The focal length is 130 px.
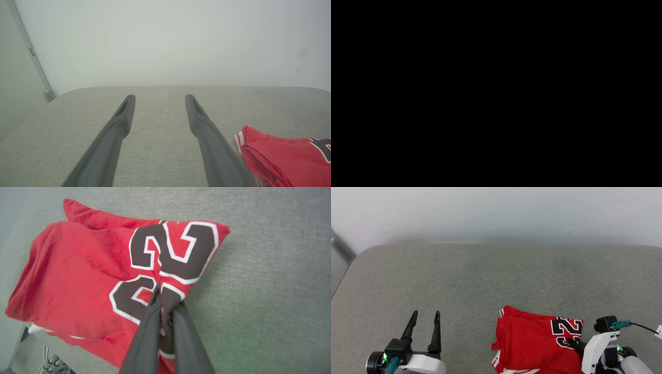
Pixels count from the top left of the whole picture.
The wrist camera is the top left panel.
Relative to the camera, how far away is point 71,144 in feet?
0.824

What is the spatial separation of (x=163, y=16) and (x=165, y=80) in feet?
1.004

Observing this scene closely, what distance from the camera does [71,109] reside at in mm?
355

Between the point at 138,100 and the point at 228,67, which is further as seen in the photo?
the point at 228,67

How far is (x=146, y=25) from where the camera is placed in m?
0.568

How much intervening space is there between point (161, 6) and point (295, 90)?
0.623m

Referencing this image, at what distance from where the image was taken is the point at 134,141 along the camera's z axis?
0.255 metres

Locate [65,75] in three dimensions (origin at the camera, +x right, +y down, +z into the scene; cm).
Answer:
(-55.4, -7.4, 69.6)

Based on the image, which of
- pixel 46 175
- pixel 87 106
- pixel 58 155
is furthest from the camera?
pixel 87 106

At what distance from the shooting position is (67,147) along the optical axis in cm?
24.4

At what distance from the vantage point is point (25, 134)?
279 millimetres

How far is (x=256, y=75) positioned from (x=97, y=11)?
33.56 inches

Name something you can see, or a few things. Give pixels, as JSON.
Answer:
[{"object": "garment", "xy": [279, 158]}]

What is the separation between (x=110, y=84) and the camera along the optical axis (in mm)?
720

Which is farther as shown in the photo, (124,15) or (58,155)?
(124,15)

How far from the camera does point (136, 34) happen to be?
0.587 metres

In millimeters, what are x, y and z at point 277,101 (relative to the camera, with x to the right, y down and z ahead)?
(352, 39, 379)

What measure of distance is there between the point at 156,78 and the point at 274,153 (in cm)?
56.4
